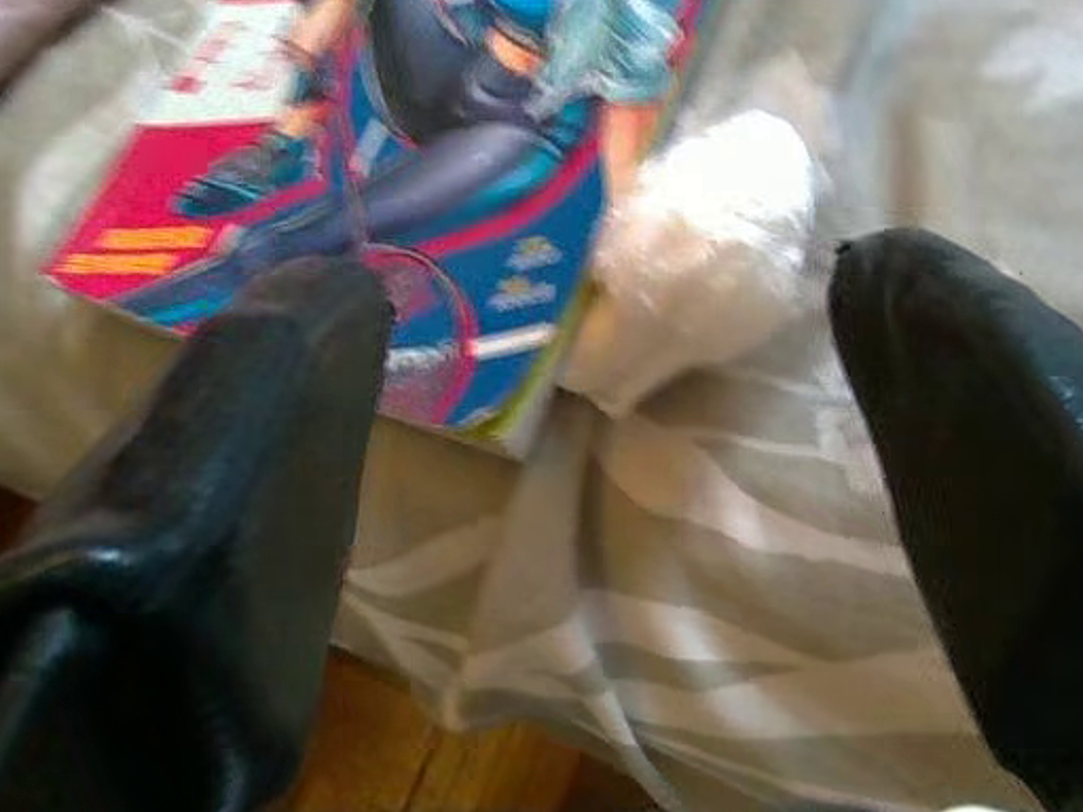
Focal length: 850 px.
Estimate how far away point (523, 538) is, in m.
0.20
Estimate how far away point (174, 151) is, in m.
0.24
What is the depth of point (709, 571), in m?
0.19
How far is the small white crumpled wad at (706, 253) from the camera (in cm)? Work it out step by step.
Physical size ≈ 7.2 cm
Endpoints: (565, 376), (817, 159)
Apparent size = √((817 - 565)² + (376 - 159)²) = 333 px
Distance from the camera = focal length × physical size / apparent size = 850 × 7.2 / 333 = 18.4 cm
